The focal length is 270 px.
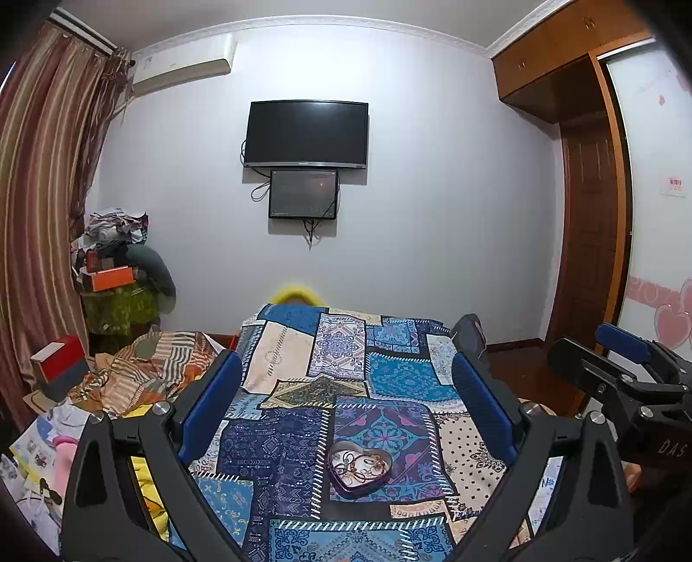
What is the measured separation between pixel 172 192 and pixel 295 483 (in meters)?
1.804

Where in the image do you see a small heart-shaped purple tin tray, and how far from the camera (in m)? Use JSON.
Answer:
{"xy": [360, 468], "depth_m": 0.330}

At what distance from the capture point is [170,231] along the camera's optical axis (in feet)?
4.861

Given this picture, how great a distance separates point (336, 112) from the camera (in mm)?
1382

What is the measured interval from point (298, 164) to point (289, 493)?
1.512 meters

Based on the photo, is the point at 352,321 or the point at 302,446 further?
the point at 352,321

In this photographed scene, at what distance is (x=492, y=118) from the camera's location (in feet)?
4.986

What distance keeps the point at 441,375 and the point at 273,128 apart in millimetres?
1535

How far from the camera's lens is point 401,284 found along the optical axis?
5.585ft

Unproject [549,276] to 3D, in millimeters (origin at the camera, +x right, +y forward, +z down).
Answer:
(1751, 1821, -22)

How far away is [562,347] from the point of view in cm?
10.0

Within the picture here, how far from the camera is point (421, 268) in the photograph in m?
1.693

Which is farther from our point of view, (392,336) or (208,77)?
(208,77)

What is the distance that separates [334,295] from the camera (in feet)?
5.501

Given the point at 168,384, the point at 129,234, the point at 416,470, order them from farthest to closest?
the point at 129,234 → the point at 168,384 → the point at 416,470

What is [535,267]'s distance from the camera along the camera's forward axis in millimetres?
1790

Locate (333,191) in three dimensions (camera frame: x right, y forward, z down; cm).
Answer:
(-7.9, 147.7, -50.1)

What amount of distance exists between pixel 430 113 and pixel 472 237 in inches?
35.60
